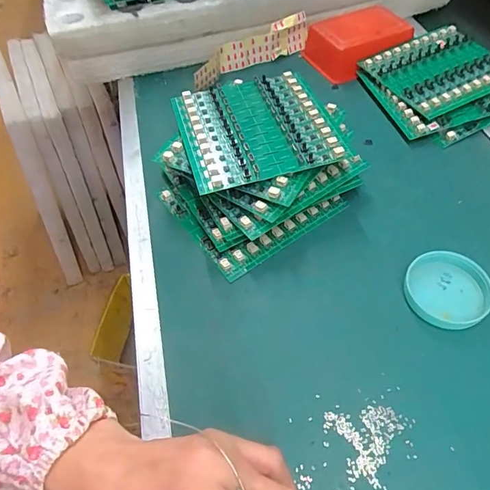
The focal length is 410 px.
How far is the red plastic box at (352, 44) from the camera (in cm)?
53.3
